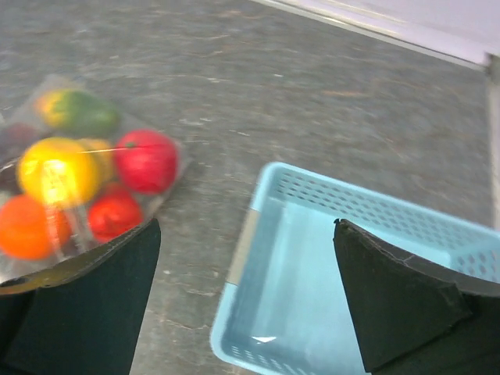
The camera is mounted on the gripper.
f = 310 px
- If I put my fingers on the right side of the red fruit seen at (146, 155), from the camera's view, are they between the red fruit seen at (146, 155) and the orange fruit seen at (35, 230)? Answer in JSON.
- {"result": "no"}
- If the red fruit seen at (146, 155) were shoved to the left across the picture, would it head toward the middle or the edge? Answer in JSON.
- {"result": "the edge"}
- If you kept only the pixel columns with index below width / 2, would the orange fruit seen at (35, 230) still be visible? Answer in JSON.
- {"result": "yes"}
